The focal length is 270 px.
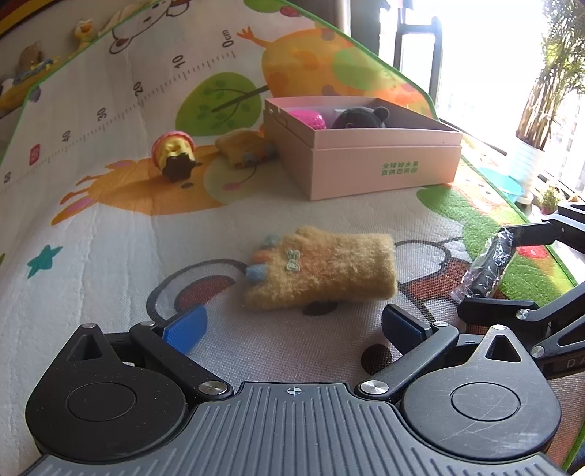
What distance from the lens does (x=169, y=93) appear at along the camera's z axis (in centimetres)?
43.0

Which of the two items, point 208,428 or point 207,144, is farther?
point 207,144

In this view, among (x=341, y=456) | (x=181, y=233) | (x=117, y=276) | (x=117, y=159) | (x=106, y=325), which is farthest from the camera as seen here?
(x=117, y=159)

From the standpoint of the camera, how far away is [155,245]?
206mm

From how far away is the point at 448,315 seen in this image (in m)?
0.153

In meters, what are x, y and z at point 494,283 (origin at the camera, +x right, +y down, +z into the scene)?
(0.137, 0.029, 0.149)

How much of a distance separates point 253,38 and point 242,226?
1.426 feet

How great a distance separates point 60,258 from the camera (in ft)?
0.573

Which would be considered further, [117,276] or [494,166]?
[494,166]

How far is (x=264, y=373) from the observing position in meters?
0.127

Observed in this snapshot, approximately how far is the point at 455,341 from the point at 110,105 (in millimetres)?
652

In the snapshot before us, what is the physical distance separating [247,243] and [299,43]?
457 mm

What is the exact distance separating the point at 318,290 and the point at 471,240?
6.47 inches

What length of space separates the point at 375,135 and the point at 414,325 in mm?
190

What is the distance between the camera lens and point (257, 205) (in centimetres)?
25.4

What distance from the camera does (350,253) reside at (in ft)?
0.533

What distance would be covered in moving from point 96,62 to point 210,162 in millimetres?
486

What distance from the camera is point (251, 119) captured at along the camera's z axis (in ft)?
1.470

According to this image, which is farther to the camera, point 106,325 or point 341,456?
point 106,325

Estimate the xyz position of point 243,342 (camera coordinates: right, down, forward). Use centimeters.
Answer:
(-2.8, 5.6, 14.2)

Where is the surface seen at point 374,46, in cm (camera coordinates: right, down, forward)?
(35.6, -86.1, 95.4)

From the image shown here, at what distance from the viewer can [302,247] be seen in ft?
0.588

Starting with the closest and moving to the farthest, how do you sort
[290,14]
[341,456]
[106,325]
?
[341,456] → [106,325] → [290,14]
